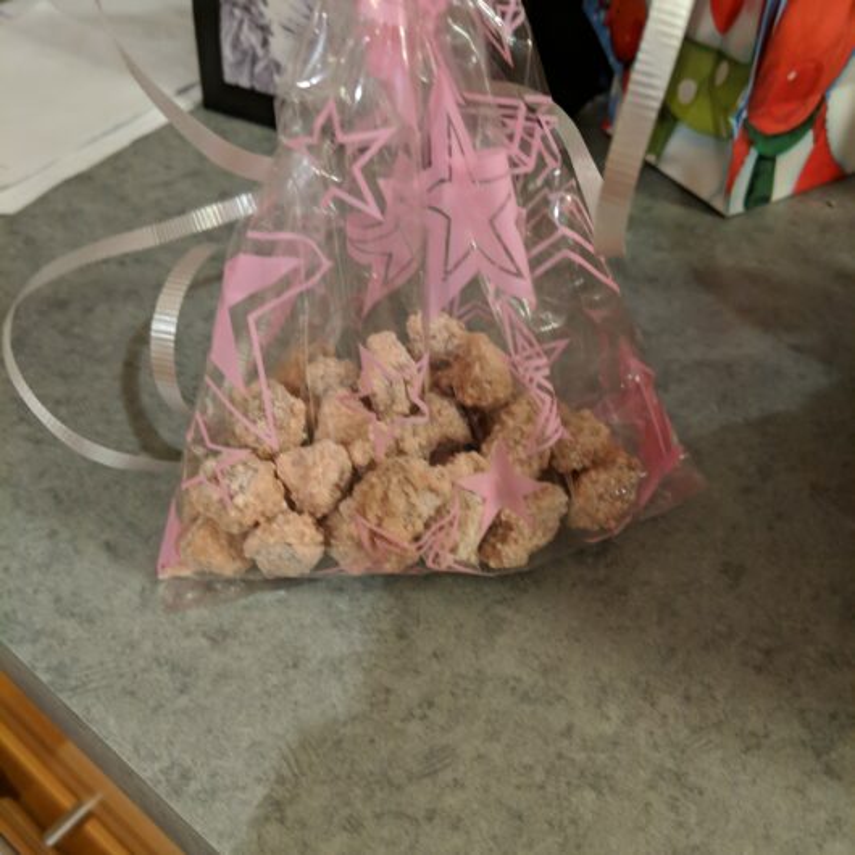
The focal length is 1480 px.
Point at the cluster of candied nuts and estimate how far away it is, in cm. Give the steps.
Pixel: (394, 465)
Edge pixels: (187, 487), (617, 442)
Apparent size = sqrt((617 - 187)^2 + (487 - 442)^2) = 432 px
Real size: about 11.5 cm
Depth = focal length * real size / apparent size = 1480 * 11.5 / 432 = 39.4 cm
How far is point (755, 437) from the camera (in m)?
0.448
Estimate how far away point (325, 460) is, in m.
0.387
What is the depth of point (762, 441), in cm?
44.7
